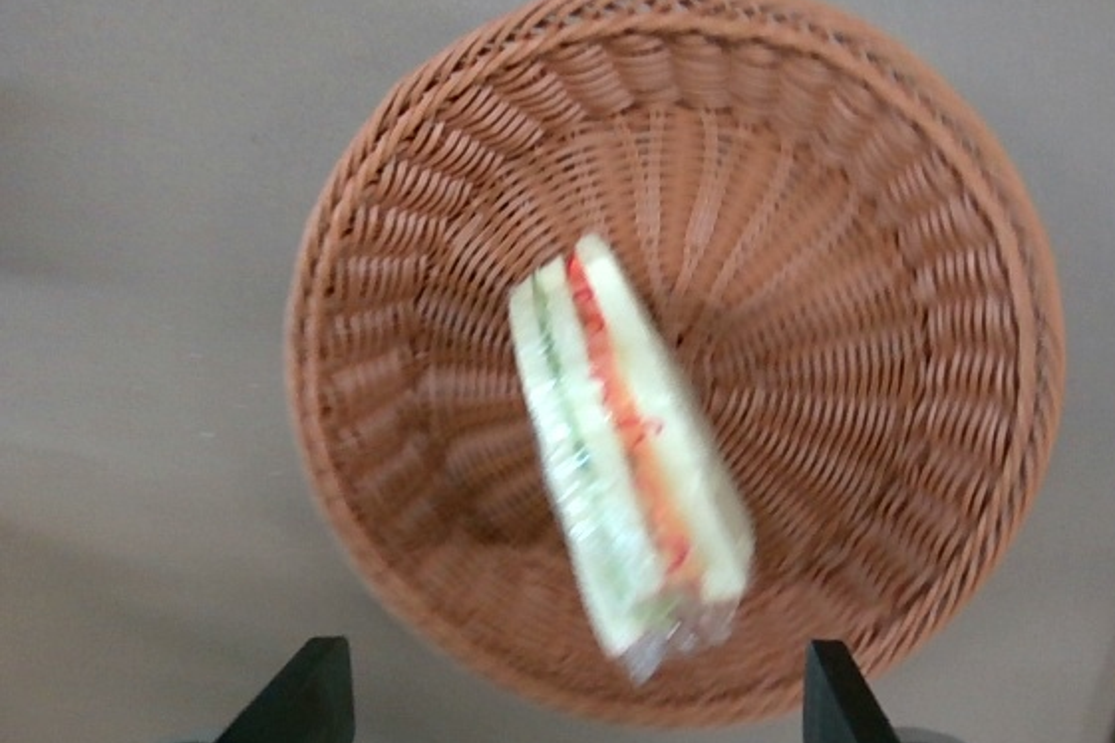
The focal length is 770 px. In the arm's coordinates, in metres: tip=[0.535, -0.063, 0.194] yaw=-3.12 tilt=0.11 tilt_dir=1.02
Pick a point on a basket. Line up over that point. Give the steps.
Basket: pixel (877, 314)
Going straight down, the gripper lands at: (618, 495)
Gap right in the image ≈ 0.102 m
Gap up in the image ≈ 0.046 m
Image right, in the arm's axes = (cos(yaw), sin(yaw)) = (cos(-3.12), sin(-3.12)) = (-1.000, -0.022)
Image up, in the arm's axes = (-sin(yaw), cos(yaw)) = (0.022, -1.000)
Move = gap right · image right + gap up · image up = 0.102 · (-1.000, -0.022) + 0.046 · (0.022, -1.000) = (-0.101, -0.048) m
Goal = tip + move = (0.535, -0.063) + (-0.101, -0.048) = (0.434, -0.111) m
Distance to move = √((-0.101)² + (-0.048)²) = 0.112 m
Lined up before moving (within 0.02 m)? 0.112 ≥ 0.02, so no
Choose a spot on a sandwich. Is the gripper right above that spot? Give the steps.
Sandwich: pixel (625, 455)
Going straight down, the gripper lands at: (618, 495)
Gap right in the image ≈ 0.002 m
Gap up in the image ≈ 0.010 m
Image right, in the arm's axes = (cos(yaw), sin(yaw)) = (cos(-3.12), sin(-3.12)) = (-1.000, -0.022)
Image up, in the arm's axes = (-sin(yaw), cos(yaw)) = (0.022, -1.000)
Move = gap right · image right + gap up · image up = 0.002 · (-1.000, -0.022) + 0.010 · (0.022, -1.000) = (-0.002, -0.010) m
Goal = tip + move = (0.535, -0.063) + (-0.002, -0.010) = (0.533, -0.073) m
Distance to move = √((-0.002)² + (-0.010)²) = 0.010 m
Lined up (within 0.02 m)? 0.010 < 0.02, so yes
